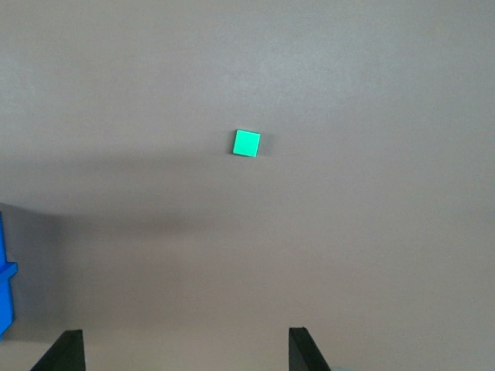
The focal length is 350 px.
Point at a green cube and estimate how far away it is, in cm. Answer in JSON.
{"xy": [246, 144], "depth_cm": 52.4}
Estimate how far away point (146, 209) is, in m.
0.590
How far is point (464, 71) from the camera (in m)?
0.503
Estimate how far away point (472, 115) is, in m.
0.519
